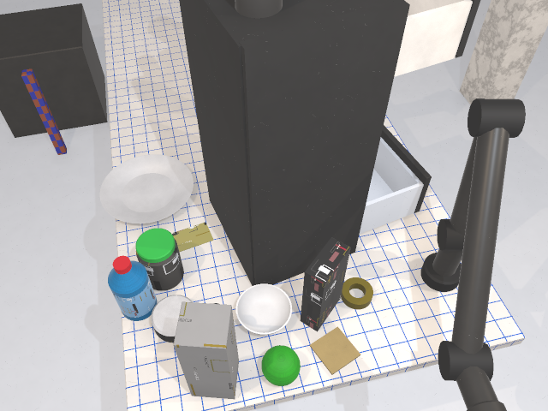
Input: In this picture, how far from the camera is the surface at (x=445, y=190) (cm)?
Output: 208.3 cm
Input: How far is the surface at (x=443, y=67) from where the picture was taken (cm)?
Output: 264.1 cm
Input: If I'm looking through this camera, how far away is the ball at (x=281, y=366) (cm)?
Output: 81.6 cm
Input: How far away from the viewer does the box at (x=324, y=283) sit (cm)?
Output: 79.3 cm
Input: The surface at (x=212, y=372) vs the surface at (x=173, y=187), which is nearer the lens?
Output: the surface at (x=212, y=372)
